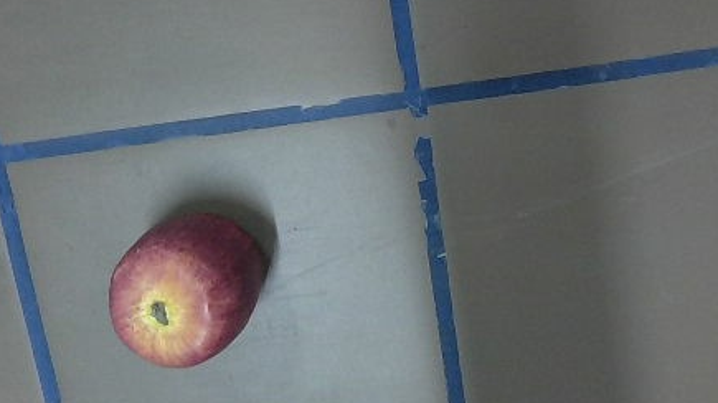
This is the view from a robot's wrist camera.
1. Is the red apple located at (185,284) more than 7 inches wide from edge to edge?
no
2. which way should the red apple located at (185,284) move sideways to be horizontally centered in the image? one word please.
right
